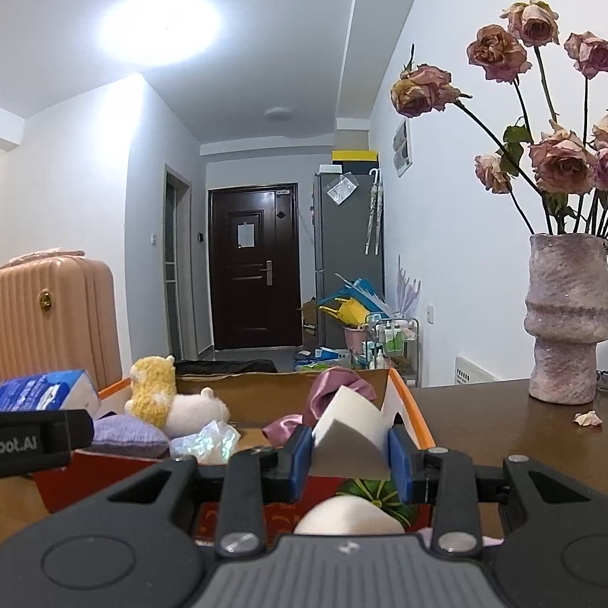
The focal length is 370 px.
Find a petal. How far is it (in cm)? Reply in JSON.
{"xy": [589, 418], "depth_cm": 38.2}
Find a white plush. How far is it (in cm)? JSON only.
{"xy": [195, 413], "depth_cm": 36.8}
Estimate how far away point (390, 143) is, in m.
2.379
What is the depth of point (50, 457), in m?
0.087
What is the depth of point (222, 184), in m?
4.186
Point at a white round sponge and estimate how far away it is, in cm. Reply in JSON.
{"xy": [350, 518], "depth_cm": 17.4}
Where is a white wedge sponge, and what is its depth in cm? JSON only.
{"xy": [350, 435], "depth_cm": 12.6}
